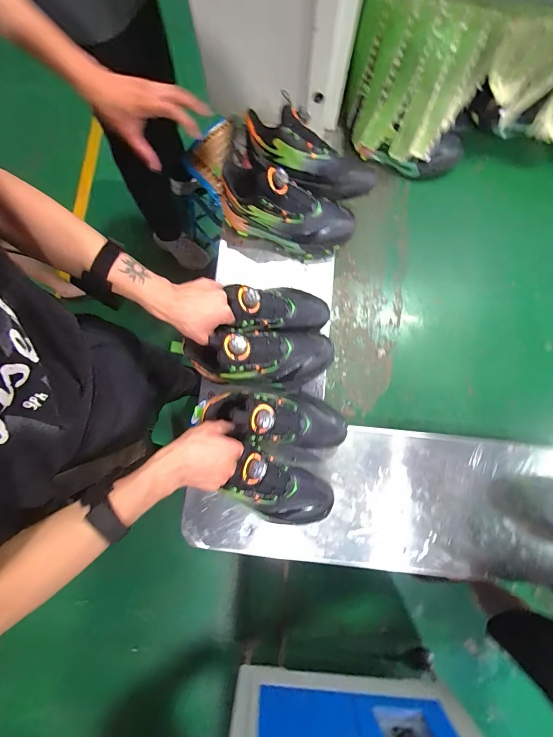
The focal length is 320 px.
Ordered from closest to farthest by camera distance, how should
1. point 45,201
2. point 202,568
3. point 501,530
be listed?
point 45,201
point 501,530
point 202,568

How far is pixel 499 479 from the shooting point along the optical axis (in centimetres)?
57.6

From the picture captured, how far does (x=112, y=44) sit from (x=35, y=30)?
0.30 m

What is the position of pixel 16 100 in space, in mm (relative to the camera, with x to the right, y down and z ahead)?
(-697, -719, 861)

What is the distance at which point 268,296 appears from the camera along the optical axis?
55.2 centimetres

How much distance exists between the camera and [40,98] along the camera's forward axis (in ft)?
2.88

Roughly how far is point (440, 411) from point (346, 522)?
0.30m

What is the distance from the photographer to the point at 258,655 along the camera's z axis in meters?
1.16

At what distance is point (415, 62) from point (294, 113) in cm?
22.3

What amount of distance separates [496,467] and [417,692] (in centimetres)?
94.9

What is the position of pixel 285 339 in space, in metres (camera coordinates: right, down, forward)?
(0.014, -0.049, 0.533)

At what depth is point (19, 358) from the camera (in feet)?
0.90

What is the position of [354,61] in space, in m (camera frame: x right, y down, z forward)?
(0.142, -0.558, 0.584)

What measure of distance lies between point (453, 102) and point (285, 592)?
4.932ft

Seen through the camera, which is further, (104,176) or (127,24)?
(104,176)

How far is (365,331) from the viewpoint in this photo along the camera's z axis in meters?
0.67

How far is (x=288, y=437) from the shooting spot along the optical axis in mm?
518

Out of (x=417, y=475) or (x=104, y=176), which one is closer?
(x=417, y=475)

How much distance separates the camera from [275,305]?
0.55 metres

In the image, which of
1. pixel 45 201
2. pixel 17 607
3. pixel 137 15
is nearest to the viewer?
pixel 17 607

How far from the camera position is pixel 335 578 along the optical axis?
1.22 meters

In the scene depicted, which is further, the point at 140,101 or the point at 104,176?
the point at 104,176

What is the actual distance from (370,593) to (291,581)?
0.29m
